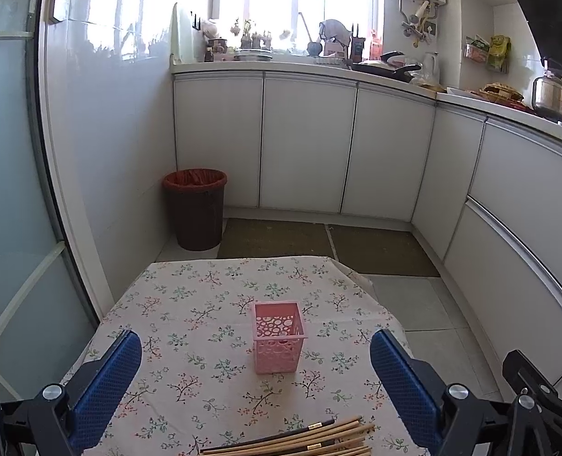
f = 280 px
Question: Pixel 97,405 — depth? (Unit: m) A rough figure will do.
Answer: About 0.06 meters

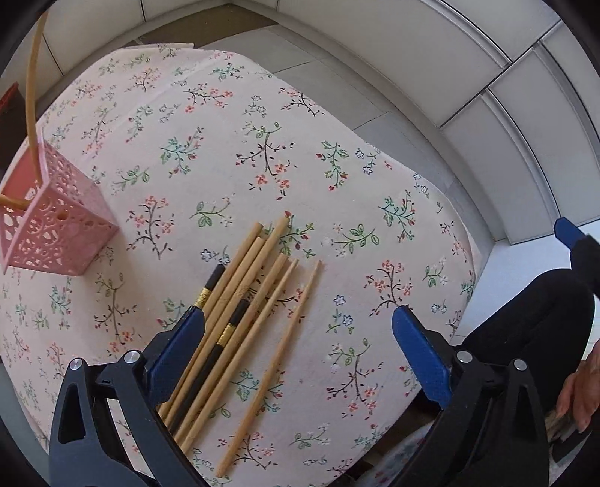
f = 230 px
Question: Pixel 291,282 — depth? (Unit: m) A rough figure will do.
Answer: About 0.18 meters

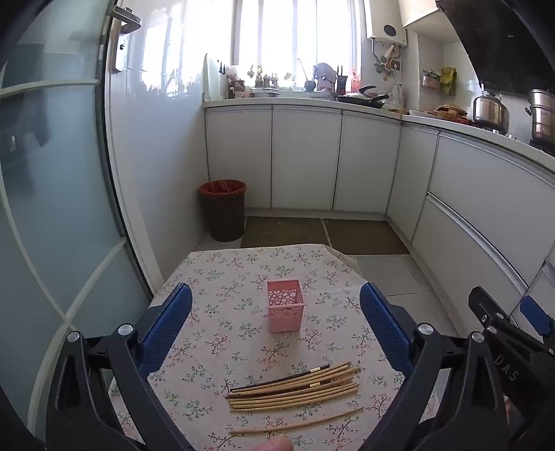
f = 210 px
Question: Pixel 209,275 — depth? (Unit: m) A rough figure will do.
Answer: About 0.59 meters

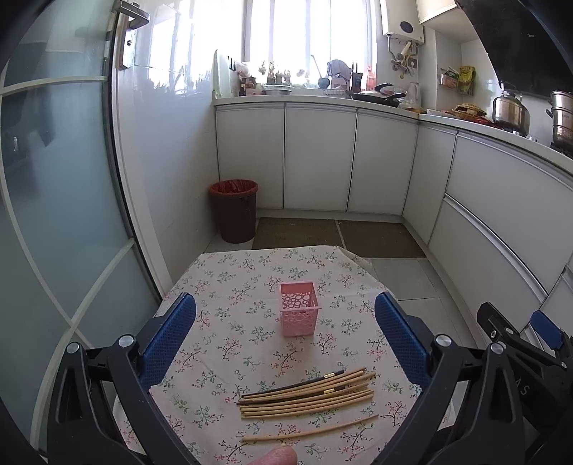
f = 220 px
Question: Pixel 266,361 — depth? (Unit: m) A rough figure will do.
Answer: About 0.39 meters

